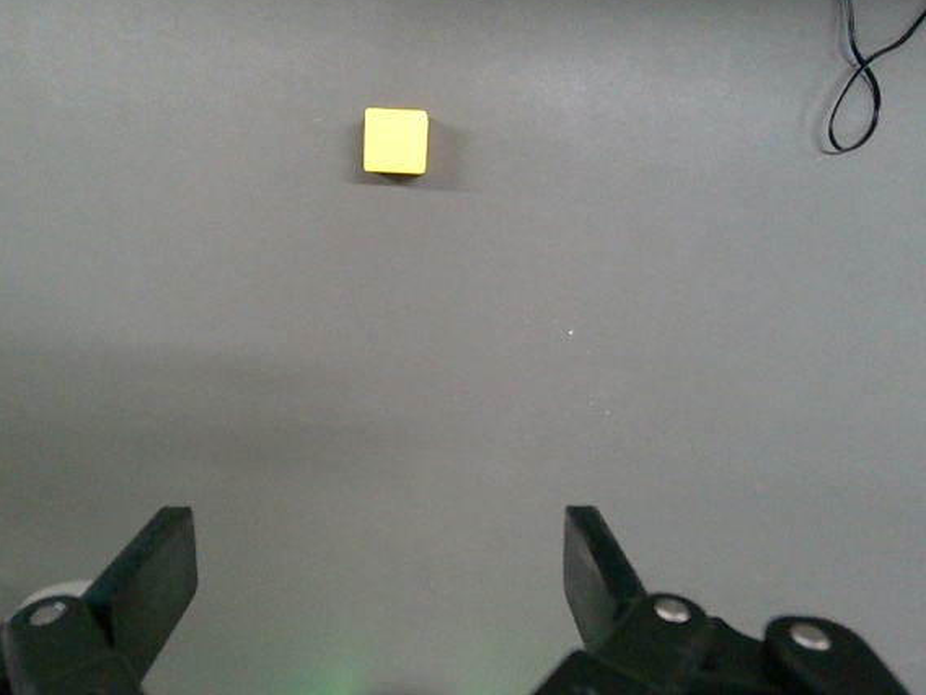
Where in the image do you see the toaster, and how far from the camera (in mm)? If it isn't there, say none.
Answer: none
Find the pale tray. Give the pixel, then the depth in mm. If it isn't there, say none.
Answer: none
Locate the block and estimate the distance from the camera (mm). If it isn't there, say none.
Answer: [393, 142], 511 millimeters
